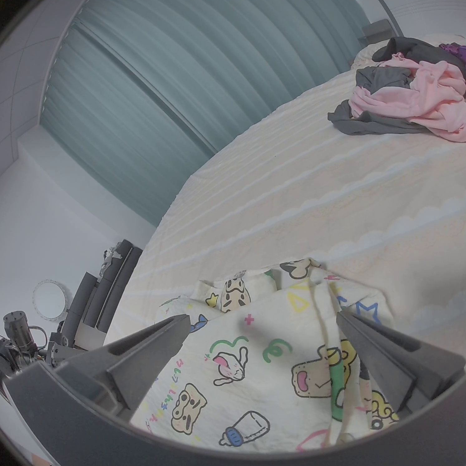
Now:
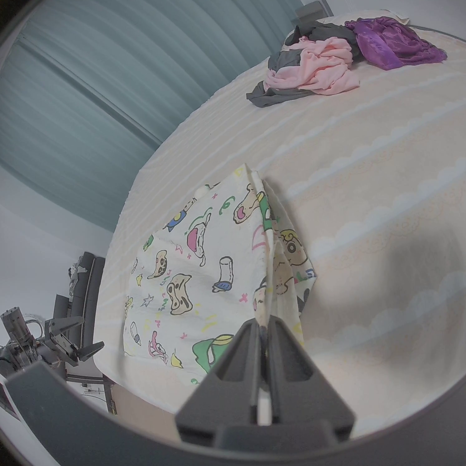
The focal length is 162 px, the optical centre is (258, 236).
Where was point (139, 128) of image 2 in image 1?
[196, 134]
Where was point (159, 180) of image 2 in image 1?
[207, 197]
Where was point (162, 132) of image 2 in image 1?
[219, 142]
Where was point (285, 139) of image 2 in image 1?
[406, 205]
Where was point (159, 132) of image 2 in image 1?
[216, 141]
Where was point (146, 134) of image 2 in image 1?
[203, 141]
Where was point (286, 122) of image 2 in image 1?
[400, 170]
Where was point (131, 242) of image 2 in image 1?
[164, 262]
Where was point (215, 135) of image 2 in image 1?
[281, 159]
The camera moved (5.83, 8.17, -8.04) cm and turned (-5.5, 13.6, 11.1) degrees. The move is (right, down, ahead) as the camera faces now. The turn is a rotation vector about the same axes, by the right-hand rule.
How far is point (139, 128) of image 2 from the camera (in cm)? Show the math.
In image 1: (196, 134)
Lens distortion: too large to triangulate
Depth ≈ 105.1 cm
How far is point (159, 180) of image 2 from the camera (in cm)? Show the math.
In image 1: (207, 197)
Lens distortion: too large to triangulate
Depth ≈ 54.0 cm
